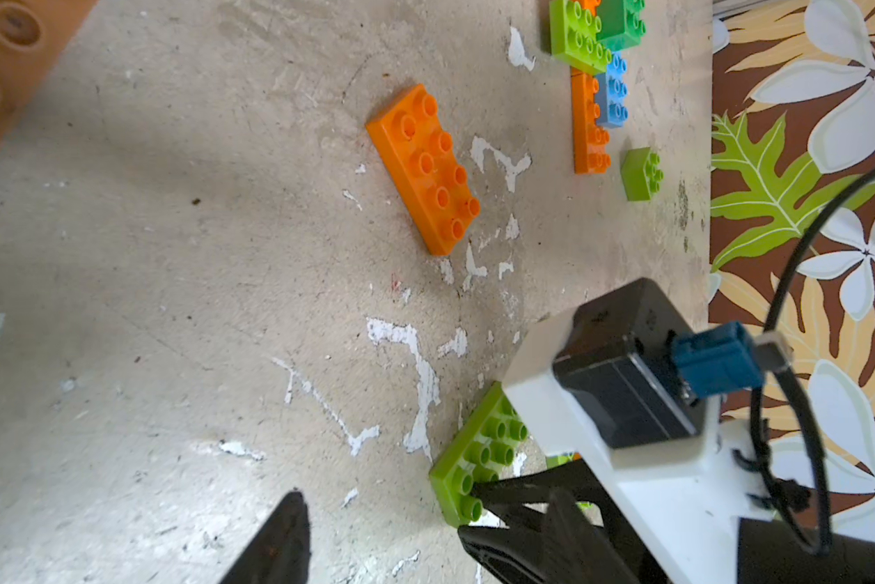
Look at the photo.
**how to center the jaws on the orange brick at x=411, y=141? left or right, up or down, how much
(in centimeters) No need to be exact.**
1 to the left, 4 up

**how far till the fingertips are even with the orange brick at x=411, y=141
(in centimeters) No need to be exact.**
13

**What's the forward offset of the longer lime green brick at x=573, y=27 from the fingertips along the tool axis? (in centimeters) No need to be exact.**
25

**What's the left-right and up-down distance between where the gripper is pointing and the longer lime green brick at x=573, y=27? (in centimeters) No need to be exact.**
9 to the right, 7 up

